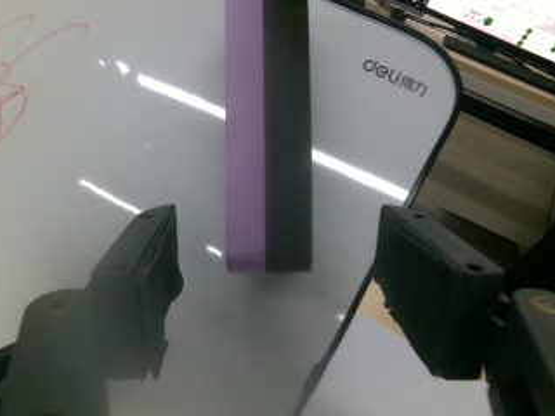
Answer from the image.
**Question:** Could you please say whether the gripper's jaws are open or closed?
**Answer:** Open

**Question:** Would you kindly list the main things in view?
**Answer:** Whiteboard, purple and black eraser, gripper jaws, part of a screen

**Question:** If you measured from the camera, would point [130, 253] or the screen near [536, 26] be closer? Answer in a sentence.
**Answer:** Point [130, 253] sits closer.

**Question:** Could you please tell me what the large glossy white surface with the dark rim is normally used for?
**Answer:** Writing and drawing with markers

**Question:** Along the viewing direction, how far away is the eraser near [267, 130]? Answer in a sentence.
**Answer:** It's roughly 12.0 centimeters from the lens.

